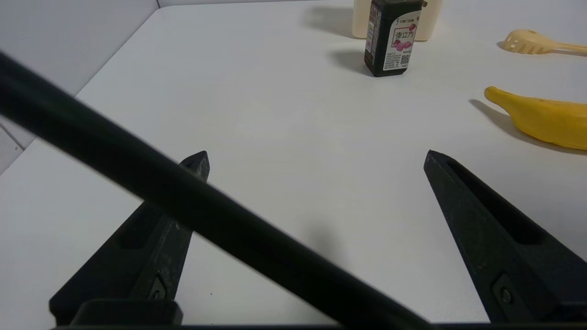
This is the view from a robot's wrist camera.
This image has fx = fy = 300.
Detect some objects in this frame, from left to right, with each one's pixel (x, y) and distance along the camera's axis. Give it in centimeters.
1. black box: [393, 24], 29.9 cm
2. yellow banana: [563, 123], 23.3 cm

